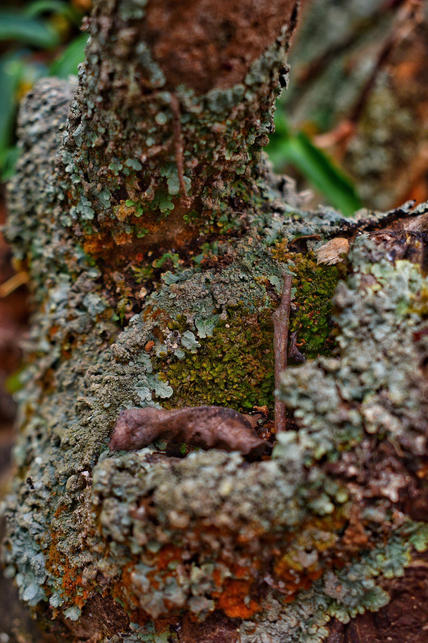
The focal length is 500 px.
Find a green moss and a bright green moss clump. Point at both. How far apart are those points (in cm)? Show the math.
Green moss: at (228, 365), depth ≈ 12.3 cm
Bright green moss clump: at (312, 301), depth ≈ 12.4 cm
Gap across the image ≈ 2.6 cm
Depth gap = 12.4 - 12.3 = 0.1 cm
Straight-line distance = √(gap across the image² + depth gap²) = √(2.6² + 0.1²) = 2.6 cm
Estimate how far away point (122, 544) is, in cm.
10.2
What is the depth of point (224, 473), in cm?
9.5
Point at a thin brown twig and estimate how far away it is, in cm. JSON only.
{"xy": [281, 348], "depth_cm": 12.1}
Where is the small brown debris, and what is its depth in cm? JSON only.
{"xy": [187, 429], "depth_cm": 11.1}
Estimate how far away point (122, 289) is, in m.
0.137
